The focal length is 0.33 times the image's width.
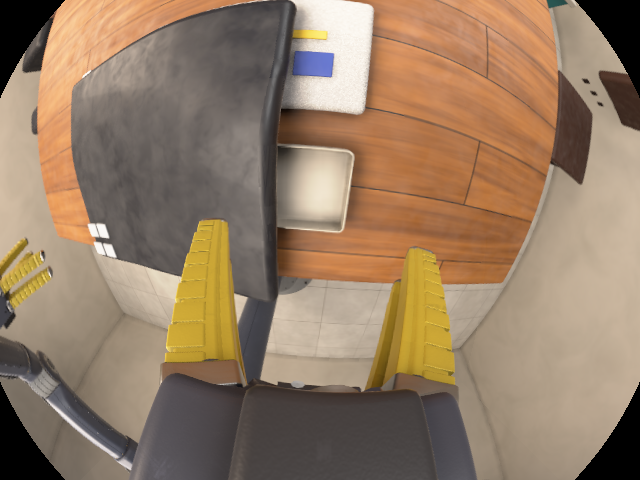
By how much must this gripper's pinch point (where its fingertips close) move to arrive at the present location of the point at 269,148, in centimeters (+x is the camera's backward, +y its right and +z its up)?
(-8.3, -5.8, 12.2)

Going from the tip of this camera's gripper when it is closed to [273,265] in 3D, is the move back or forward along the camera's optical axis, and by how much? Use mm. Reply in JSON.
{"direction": "forward", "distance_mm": 179}

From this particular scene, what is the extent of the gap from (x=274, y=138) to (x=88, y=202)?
21.36 inches

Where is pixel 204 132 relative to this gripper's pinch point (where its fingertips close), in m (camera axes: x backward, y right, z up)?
(-0.077, -0.149, 0.154)

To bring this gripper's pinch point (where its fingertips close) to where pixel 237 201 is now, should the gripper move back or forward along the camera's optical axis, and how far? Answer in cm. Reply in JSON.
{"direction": "forward", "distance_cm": 12.5}

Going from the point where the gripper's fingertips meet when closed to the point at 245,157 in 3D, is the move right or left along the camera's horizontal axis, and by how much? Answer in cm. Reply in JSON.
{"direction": "left", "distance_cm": 8.9}

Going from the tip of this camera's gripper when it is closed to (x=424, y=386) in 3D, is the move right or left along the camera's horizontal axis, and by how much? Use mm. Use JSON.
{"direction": "right", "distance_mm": 35}

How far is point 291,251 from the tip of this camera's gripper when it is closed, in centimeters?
25.5

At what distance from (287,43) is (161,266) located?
476 millimetres

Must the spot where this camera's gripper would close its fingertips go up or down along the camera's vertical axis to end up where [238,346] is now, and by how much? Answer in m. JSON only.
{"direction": "down", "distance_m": 0.037}

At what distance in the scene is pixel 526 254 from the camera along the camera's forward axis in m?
1.25

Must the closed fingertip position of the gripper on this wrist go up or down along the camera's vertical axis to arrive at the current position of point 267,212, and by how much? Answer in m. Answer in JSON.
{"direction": "up", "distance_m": 0.050}

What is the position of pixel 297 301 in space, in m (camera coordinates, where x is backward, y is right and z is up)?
(-1.515, -0.167, -0.457)

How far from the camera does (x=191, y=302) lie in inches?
2.60

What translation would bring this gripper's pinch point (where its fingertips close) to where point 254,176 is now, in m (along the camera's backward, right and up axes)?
(-0.100, -0.079, 0.092)

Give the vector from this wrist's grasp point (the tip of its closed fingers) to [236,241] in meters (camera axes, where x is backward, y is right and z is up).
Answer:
(-0.161, -0.126, 0.011)

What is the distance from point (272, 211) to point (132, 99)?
0.32 m

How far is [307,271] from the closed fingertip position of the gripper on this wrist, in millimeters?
279

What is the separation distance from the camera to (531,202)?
324 mm

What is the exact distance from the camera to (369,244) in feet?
1.27
